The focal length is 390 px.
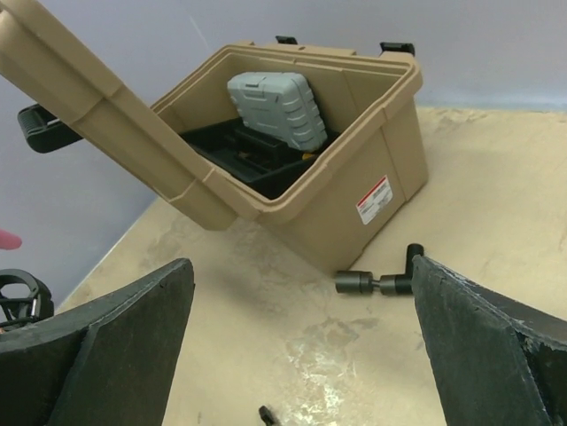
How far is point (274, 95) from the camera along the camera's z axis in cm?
57.2

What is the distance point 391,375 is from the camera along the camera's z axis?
0.382 m

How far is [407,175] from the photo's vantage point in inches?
18.85

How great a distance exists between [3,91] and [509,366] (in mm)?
836

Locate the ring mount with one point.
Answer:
(5,297)

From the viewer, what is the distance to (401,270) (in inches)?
17.86

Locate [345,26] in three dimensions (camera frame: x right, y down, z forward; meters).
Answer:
(0.104, -0.310, 0.636)

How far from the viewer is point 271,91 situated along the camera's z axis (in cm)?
57.5

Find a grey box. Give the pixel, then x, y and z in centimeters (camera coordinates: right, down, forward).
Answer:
(275, 106), at (-1.1, -16.1, 58.9)

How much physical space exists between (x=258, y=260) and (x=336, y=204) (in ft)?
0.660

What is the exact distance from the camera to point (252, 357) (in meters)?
0.474

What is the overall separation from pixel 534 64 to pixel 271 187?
15.43 inches

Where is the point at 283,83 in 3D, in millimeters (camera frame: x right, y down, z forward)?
(1, -184, 552)

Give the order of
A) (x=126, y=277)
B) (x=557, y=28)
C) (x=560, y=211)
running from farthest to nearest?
(x=126, y=277) > (x=557, y=28) > (x=560, y=211)

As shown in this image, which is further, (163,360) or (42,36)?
(42,36)

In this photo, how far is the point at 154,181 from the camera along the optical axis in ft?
0.971

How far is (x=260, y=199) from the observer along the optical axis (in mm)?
367

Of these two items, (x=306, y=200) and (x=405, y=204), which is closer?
(x=306, y=200)

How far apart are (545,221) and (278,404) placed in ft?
1.172

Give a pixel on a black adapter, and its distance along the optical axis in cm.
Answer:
(377, 282), 43.8 cm
